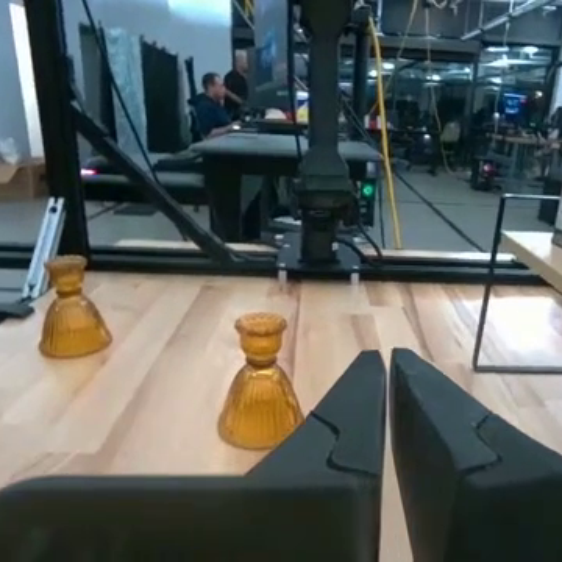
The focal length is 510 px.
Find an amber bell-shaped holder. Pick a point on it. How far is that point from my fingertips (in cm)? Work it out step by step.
Where the fingertips would meet: pixel (389, 370), depth ≈ 10.9 cm
Amber bell-shaped holder: pixel (261, 412), depth ≈ 38.5 cm
Forward = object depth − fingertip depth = 38.5 − 10.9 = 27.6 cm
Right of the fingertips ≈ -7.0 cm
Down from the fingertips ≈ 8.0 cm
Distance = √(forward² + right² + down²) = √(27.6² + (-7.0)² + 8.0²) = 29.6 cm
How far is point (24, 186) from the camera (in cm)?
499.0
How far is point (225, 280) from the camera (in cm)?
74.5
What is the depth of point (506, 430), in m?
0.069
